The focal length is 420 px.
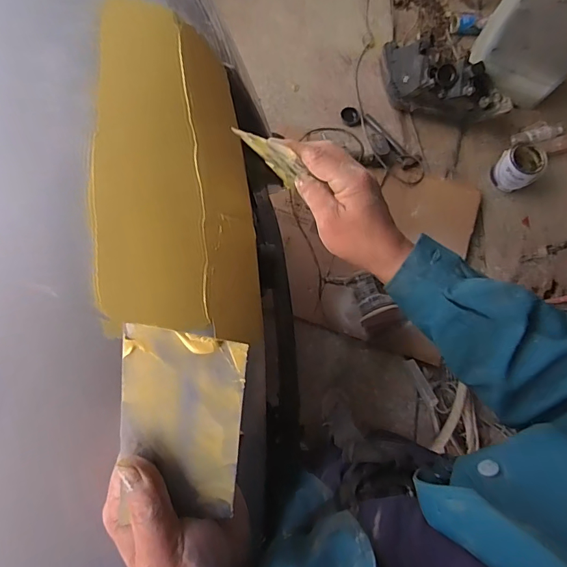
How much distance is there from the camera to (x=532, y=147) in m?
1.663

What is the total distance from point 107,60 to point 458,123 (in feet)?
5.485

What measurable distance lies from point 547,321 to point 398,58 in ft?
5.382

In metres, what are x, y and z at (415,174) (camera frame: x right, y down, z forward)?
(0.544, -0.448, 1.721)

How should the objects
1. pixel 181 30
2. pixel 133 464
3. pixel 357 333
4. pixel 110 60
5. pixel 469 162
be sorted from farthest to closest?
pixel 469 162 → pixel 357 333 → pixel 181 30 → pixel 110 60 → pixel 133 464

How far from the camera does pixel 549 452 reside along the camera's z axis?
293 millimetres

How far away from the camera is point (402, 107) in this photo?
1772mm

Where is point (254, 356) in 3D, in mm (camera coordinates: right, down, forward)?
(-31, 78, 453)

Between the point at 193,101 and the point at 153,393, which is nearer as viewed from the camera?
the point at 153,393

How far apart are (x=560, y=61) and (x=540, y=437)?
1884 millimetres

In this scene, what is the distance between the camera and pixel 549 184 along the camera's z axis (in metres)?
1.779

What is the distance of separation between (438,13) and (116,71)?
200.0 cm

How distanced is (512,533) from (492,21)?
6.510 ft

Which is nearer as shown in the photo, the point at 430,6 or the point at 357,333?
the point at 357,333

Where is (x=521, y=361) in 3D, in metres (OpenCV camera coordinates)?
(0.221, 0.072, 0.389)

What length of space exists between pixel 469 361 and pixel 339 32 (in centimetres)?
199.8

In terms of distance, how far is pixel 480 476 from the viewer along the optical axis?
0.309 m

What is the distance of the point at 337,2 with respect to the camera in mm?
1963

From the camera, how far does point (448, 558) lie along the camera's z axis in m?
0.269

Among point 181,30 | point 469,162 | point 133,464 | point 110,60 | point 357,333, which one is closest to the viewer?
point 133,464

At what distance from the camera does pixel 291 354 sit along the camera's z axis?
1.014 metres

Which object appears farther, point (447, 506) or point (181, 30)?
point (181, 30)

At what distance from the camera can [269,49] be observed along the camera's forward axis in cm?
182.1
